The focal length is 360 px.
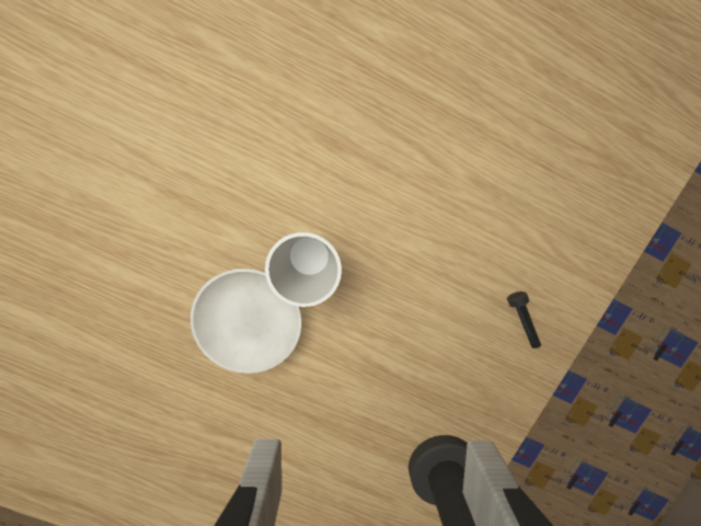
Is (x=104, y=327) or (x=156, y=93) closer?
(x=156, y=93)

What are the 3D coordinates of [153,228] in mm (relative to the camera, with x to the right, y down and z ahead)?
(-216, -38, 398)

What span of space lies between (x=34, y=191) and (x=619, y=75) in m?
0.638

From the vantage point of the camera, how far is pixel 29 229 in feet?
1.287

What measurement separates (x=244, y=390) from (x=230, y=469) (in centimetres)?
11.1

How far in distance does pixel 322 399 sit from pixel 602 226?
0.389 m

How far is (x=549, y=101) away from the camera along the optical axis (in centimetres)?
38.9

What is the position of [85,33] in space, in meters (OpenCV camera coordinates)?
(-0.263, -0.228, 0.359)

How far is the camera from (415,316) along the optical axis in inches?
16.91

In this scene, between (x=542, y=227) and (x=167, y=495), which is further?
(x=167, y=495)

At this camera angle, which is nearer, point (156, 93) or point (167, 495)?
point (156, 93)

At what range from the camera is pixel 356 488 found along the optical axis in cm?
47.1

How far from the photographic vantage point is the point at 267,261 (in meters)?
0.329

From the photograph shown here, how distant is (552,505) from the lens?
150.0cm

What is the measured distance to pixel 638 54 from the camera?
384mm

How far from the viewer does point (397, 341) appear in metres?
0.435

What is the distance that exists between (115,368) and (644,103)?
66.9 cm
